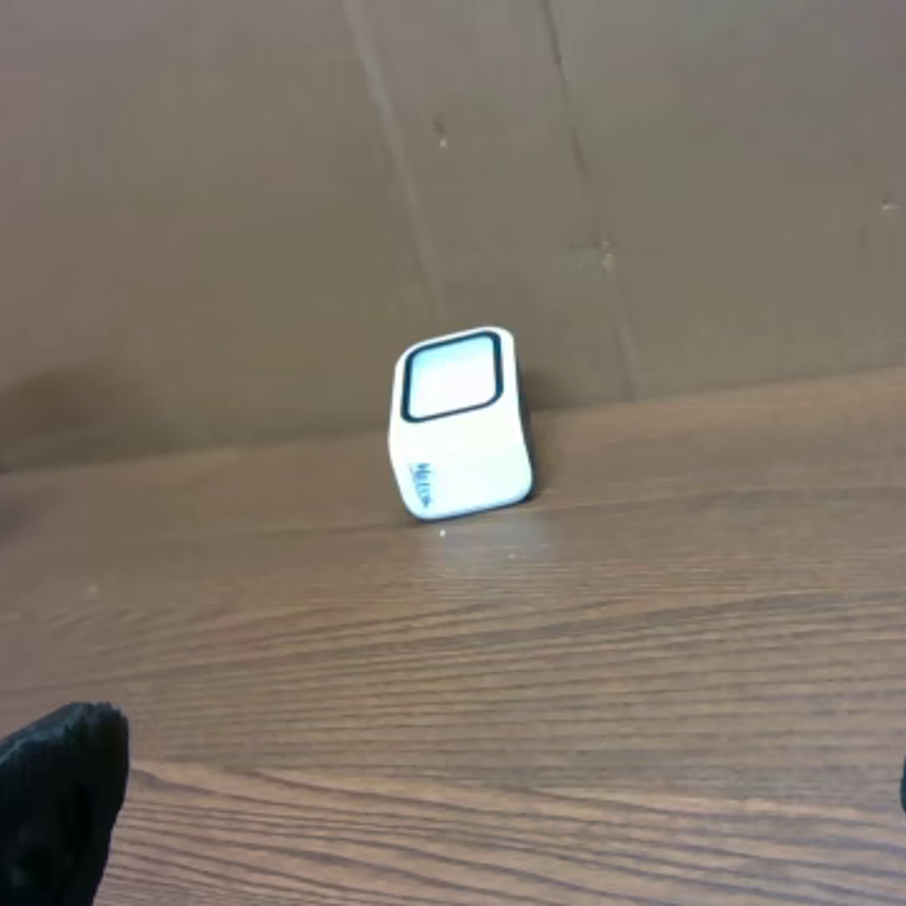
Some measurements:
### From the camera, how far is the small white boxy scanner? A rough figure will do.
Approx. 529 mm

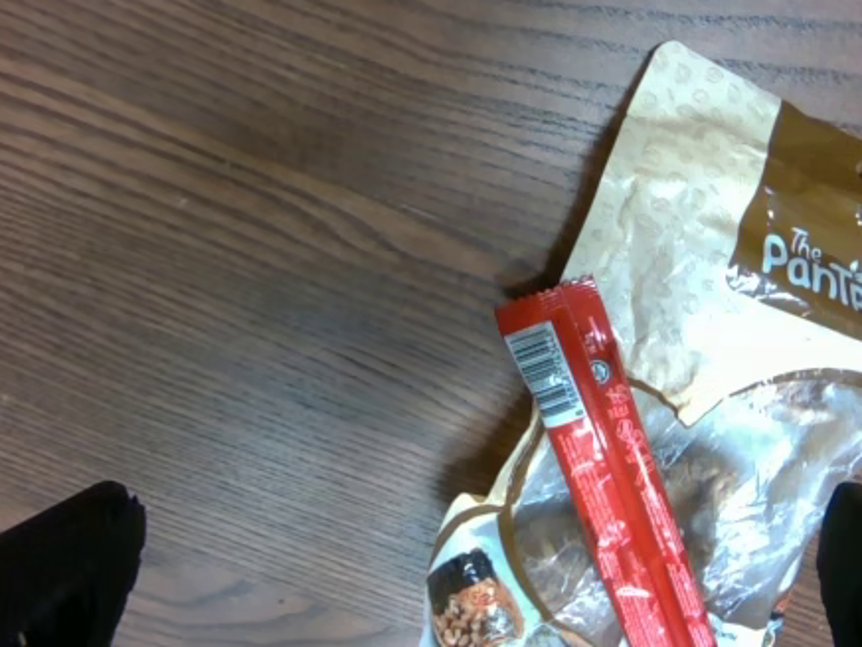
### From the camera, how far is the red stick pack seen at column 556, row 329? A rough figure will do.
Approx. 202 mm

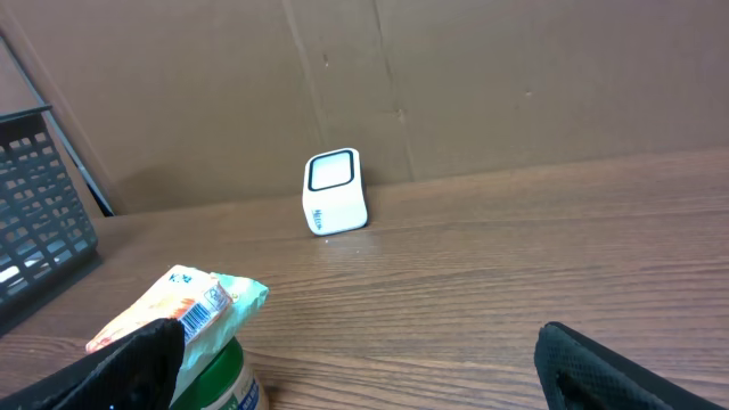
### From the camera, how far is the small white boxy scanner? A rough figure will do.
Approx. 533 mm

